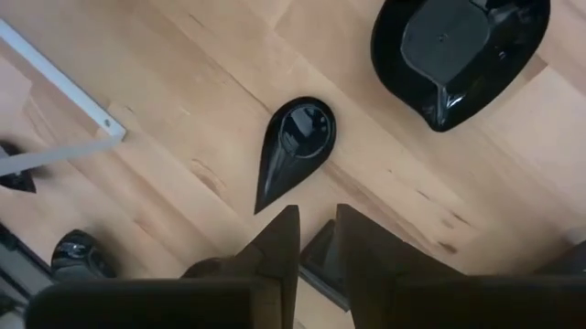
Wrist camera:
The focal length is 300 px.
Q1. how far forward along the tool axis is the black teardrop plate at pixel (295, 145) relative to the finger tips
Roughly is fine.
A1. 12 centimetres

